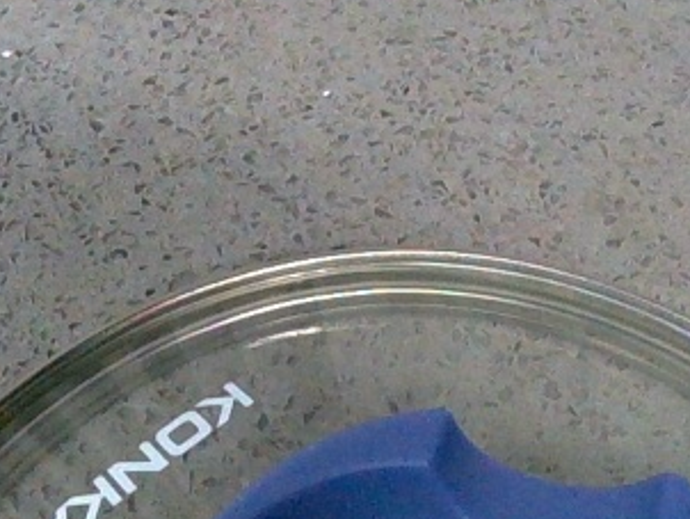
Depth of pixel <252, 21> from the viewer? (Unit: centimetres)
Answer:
Pixel <252, 21> sits about 20.7 centimetres away.
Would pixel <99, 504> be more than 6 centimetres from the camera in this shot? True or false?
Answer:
true
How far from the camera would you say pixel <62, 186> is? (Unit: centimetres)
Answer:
17.6 centimetres, roughly.
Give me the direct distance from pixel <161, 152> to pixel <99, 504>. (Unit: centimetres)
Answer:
That's roughly 7.5 centimetres.
